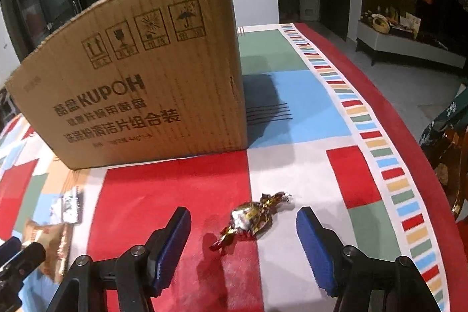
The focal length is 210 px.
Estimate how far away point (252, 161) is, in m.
0.181
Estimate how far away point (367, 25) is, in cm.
149.5
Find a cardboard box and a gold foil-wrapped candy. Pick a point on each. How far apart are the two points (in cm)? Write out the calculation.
Cardboard box: pixel (139, 78), depth ≈ 11.8 cm
Gold foil-wrapped candy: pixel (248, 217), depth ≈ 13.2 cm
Difference across the image ≈ 11.7 cm
Depth difference = 13.2 - 11.8 = 1.4 cm
Distance = √(difference across the image² + depth difference²) = √(11.7² + 1.4²) = 11.8 cm
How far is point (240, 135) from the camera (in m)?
0.172
